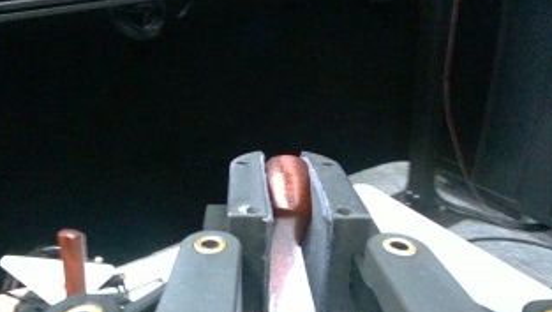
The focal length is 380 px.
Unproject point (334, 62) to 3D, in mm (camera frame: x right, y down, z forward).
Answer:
(179, -293, 1222)

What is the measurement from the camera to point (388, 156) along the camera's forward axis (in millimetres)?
1531

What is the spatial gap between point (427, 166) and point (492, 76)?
39.7 centimetres

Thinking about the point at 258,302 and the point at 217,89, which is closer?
the point at 258,302

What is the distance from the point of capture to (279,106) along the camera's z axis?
3.816 ft

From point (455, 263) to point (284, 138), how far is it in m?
0.76

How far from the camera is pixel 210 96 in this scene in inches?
40.45

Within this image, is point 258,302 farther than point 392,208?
No

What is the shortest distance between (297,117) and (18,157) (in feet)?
2.52

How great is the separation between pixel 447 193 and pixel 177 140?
1.21m

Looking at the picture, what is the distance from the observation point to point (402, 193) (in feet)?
5.47

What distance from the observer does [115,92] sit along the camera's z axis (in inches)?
34.91

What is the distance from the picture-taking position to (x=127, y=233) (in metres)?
1.02

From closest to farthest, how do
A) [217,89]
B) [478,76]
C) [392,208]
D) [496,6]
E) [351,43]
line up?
[392,208], [217,89], [351,43], [496,6], [478,76]

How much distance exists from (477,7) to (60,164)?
4.615 feet

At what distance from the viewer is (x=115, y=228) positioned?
3.269ft

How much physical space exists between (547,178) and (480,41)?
535 millimetres

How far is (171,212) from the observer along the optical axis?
1.07m

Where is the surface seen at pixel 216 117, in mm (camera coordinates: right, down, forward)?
(-169, -108, 1057)

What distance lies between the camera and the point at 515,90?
1388 mm

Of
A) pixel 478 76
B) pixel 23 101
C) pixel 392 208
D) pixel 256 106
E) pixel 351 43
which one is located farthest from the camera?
pixel 478 76

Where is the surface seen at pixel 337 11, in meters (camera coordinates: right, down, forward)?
(0.181, -0.431, 1.161)
